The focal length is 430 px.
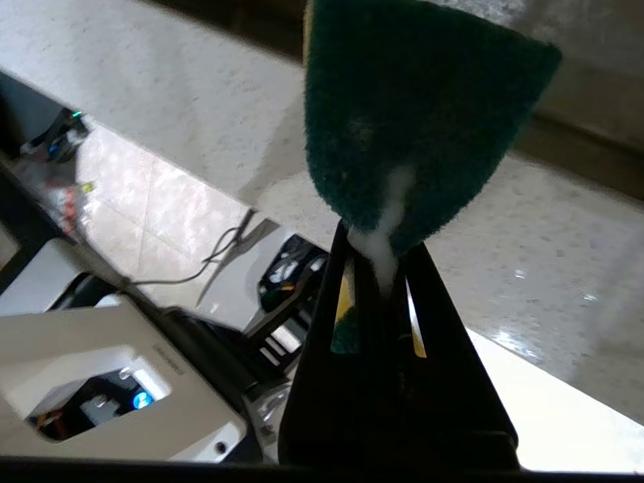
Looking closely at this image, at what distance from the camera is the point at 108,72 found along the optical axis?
1.111ft

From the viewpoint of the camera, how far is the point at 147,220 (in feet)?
5.31

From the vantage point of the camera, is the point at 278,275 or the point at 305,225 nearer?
the point at 305,225

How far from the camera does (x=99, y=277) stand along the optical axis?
1.492 feet

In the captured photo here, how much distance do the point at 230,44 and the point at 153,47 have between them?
74 millimetres

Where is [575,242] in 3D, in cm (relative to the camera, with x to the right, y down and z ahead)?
(12.9, 0.1, 21.5)

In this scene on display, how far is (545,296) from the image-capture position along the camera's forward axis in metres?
0.23

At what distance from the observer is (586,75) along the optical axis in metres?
0.36

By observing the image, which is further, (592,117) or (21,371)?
(592,117)

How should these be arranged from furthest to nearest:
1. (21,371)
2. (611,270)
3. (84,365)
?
(84,365) → (21,371) → (611,270)

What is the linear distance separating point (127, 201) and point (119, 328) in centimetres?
137.9

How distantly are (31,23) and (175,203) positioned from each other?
1206 millimetres

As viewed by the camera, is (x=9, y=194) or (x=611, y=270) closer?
(x=611, y=270)

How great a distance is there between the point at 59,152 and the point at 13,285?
144.6 cm

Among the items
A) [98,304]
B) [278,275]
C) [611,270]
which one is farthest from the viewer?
[278,275]

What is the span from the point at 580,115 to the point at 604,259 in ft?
0.72

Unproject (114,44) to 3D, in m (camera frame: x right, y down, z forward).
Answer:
(-0.157, -0.149, 0.330)

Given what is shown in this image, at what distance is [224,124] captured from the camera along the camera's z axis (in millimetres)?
296

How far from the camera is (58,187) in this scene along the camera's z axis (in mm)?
1724

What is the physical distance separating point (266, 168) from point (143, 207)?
1.47 metres

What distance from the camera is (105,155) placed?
165.0 cm

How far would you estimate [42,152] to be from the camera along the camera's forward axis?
67.09 inches

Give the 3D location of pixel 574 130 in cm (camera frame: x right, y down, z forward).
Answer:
(22.5, -9.9, 37.7)
